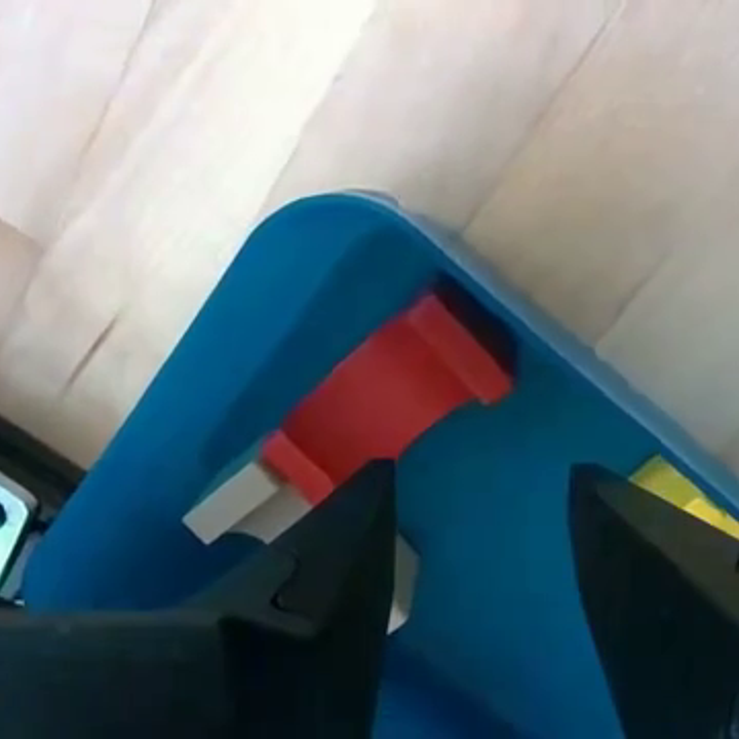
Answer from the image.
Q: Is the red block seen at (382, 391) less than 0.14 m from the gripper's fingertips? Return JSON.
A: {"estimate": true}
